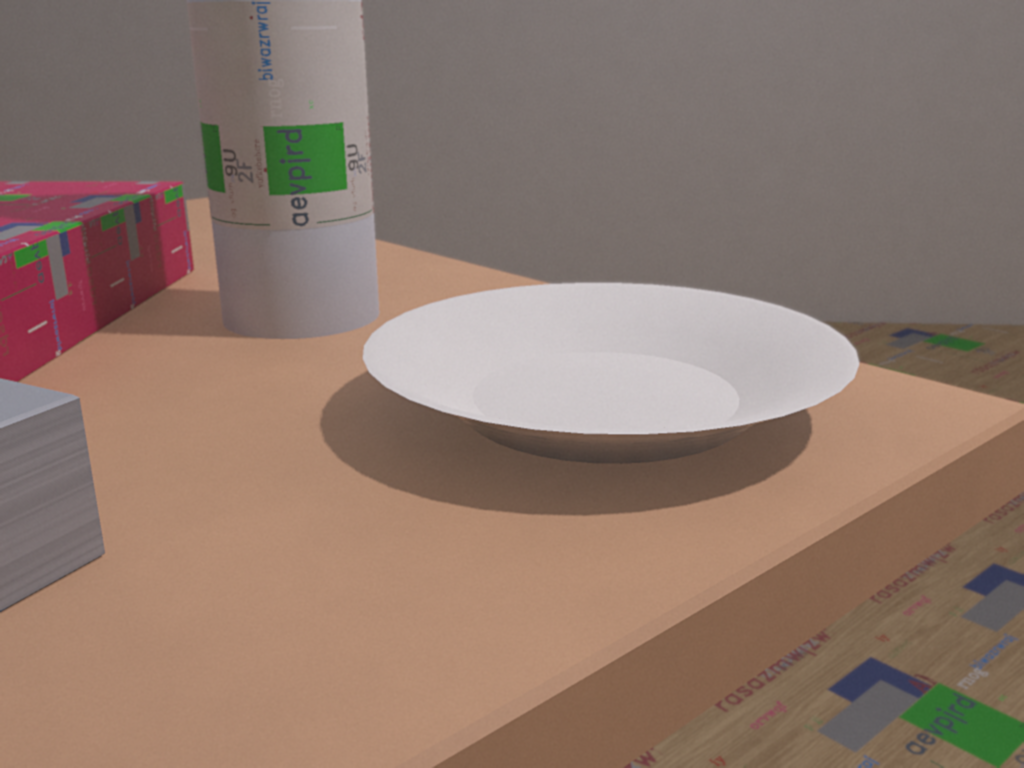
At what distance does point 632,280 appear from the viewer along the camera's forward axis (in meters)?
3.07

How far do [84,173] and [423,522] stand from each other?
10.644ft

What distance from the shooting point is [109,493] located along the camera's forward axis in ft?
0.82

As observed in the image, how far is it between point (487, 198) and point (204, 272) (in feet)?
8.57

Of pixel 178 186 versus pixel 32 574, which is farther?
pixel 178 186

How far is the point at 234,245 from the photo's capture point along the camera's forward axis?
362 mm

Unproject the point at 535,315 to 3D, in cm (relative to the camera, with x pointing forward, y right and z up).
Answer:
(34.6, 0.8, 2.3)

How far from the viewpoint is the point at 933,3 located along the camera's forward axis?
2.73 m

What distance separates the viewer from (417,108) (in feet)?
9.72

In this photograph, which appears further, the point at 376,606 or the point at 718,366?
the point at 718,366

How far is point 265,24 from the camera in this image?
1.089 feet

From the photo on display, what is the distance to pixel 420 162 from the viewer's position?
3.01 meters

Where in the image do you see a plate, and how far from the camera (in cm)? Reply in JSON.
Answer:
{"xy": [610, 367], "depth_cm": 32.2}

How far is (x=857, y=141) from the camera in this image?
287.3 centimetres

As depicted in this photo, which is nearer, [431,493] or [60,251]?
[431,493]

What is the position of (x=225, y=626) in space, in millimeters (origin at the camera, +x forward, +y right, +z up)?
(193, -55, -46)

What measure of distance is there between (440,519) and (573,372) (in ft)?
0.32

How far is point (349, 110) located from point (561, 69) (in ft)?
8.73
